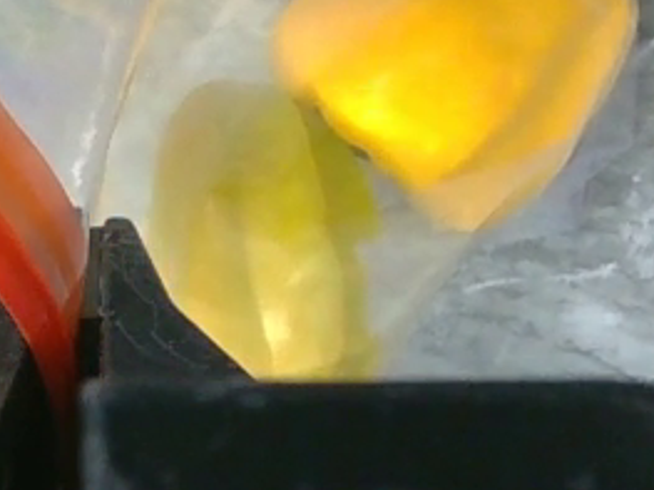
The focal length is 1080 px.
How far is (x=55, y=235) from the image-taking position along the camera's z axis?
0.358 ft

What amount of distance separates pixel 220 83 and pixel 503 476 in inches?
12.98

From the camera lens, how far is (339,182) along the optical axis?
0.287 metres

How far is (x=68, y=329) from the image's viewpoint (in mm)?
101

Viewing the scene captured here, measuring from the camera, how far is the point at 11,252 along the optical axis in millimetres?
99

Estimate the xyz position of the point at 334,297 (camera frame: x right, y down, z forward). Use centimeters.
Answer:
(0.1, 1.3, 29.6)

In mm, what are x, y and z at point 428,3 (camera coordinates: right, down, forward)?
(25, -61, 276)

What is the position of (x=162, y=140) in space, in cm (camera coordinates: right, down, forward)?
(-5.7, -3.6, 37.1)

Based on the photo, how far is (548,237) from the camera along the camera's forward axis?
1.159 ft

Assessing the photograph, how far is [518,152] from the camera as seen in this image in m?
0.299

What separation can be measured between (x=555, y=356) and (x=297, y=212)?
0.400 ft

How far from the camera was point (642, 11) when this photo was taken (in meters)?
0.327

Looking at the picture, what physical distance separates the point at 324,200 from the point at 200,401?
0.250 meters

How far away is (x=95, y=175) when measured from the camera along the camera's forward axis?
382mm

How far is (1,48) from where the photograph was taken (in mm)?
374
